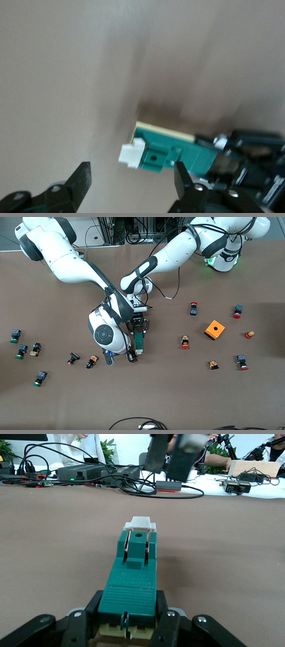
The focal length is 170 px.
The 3D distance between the spot at [127, 59] and the switch near [169, 153] comes to fourteen centimetres.
In the comparison between the spot at [196, 30] and the spot at [183, 186], the closer to the camera is the spot at [183, 186].
In this image, the depth of the switch near [169, 153] is roughly twenty-three centimetres.
The spot at [133, 57] lies at roughly twenty-two centimetres from the camera.
The camera sees the spot at [127, 59] at a depth of twenty-two centimetres.
The distance from the camera to the spot at [150, 57] is twenty-two centimetres.
Taking the spot at [3, 60] as the reference, the spot at [32, 192] is farther away by seven centimetres.
